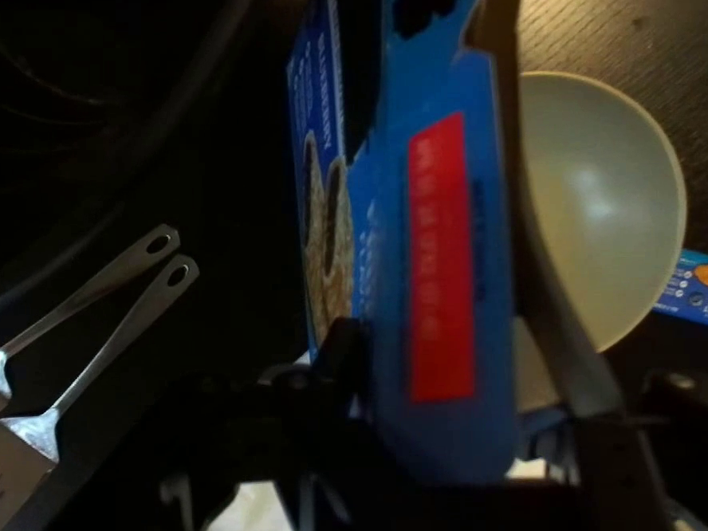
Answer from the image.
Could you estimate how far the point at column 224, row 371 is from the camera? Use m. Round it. 0.39 meters
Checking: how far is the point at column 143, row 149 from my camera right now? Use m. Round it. 0.10 meters
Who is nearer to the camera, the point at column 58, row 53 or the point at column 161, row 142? the point at column 161, row 142
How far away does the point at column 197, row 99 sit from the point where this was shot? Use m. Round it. 0.10 meters
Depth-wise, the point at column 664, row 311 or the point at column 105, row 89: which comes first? the point at column 105, row 89
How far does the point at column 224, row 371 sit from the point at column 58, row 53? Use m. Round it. 0.23 meters
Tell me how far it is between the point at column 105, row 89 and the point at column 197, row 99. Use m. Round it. 0.28 meters
